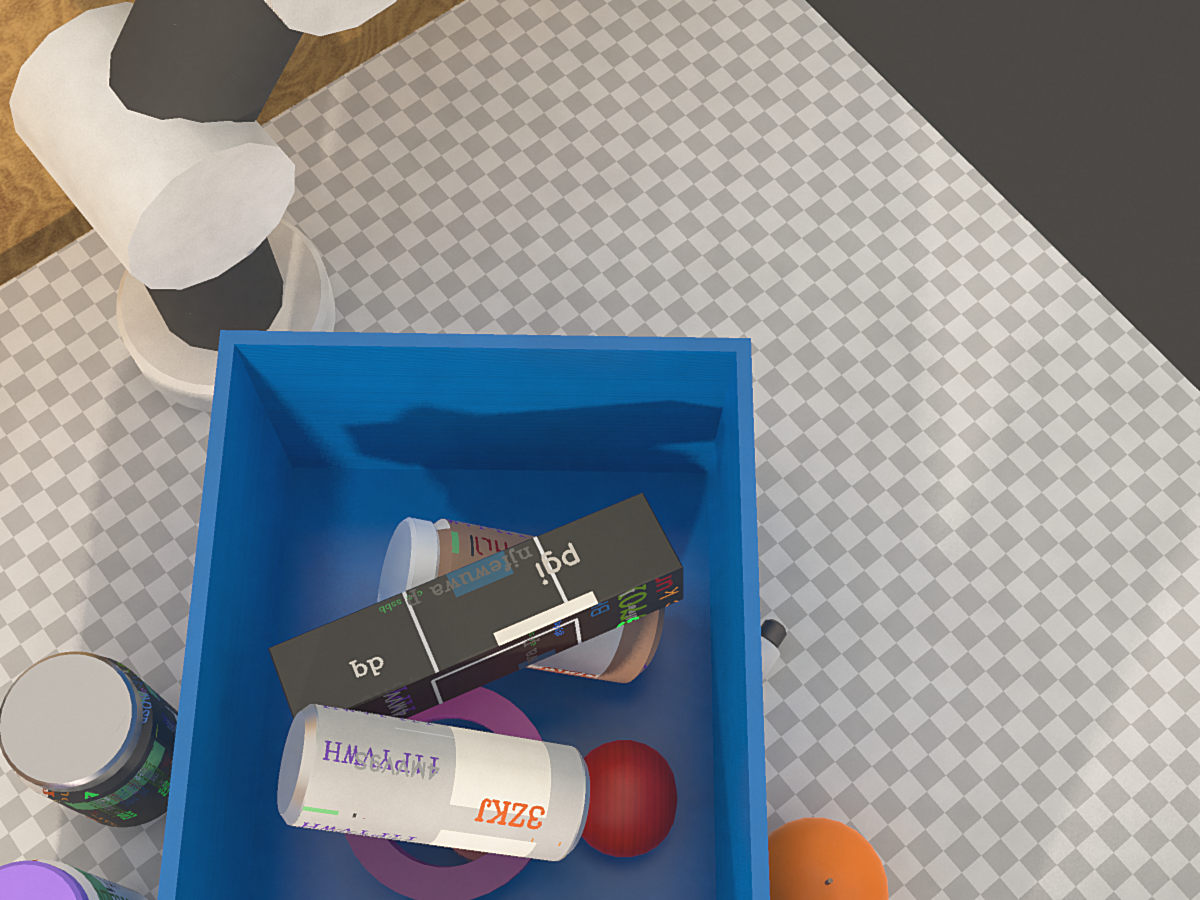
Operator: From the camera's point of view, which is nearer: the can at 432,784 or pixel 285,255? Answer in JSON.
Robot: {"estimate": "can at 432,784"}
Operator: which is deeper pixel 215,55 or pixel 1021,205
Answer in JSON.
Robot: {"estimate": "pixel 1021,205"}
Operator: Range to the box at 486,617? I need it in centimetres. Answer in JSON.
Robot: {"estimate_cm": 71.8}
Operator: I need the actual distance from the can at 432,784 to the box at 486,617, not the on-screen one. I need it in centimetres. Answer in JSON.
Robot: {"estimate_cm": 8.8}
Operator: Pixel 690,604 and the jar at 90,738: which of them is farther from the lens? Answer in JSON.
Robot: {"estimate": "pixel 690,604"}
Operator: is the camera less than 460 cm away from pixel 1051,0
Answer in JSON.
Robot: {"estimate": true}
